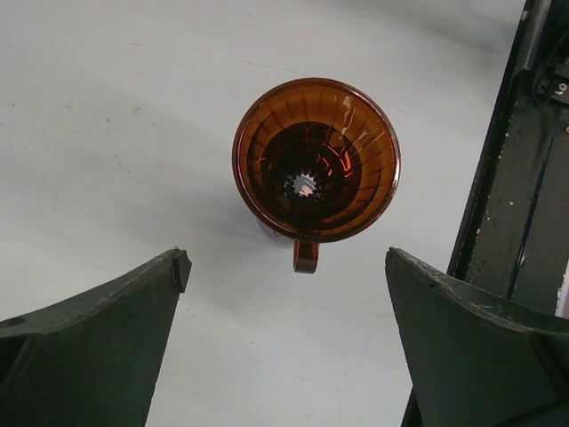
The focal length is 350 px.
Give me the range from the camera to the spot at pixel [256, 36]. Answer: 0.449 metres
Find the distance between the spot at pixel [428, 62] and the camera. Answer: 0.460 metres
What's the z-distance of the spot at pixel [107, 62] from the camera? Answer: 0.431 metres
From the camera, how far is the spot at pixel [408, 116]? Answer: 0.448 metres
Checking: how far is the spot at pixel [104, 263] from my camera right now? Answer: 0.398 metres
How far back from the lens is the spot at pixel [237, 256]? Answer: 0.409 metres
